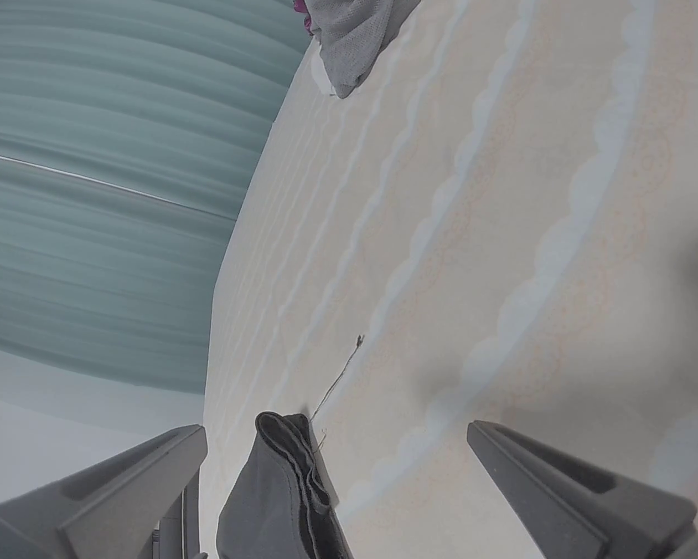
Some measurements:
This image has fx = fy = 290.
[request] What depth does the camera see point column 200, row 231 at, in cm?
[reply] 154.2 centimeters
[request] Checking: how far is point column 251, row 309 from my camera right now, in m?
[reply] 0.506 meters
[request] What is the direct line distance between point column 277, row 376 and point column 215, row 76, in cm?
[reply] 151.6 centimeters
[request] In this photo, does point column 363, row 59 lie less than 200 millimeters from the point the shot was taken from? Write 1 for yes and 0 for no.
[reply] 0
